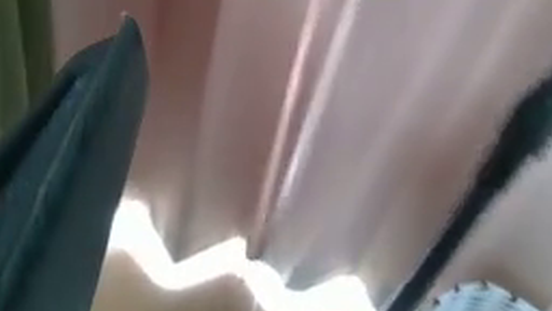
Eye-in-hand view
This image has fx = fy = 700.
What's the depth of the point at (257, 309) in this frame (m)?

Roughly 1.139 m.

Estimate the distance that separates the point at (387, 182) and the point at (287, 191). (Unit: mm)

It comes to 149 mm.

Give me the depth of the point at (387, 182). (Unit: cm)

The depth is 96.9 cm.

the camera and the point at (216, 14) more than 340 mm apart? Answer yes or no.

Yes

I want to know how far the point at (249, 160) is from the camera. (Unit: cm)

I'd say 98.4 cm.

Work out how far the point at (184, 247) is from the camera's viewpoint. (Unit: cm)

Around 116.7 cm.

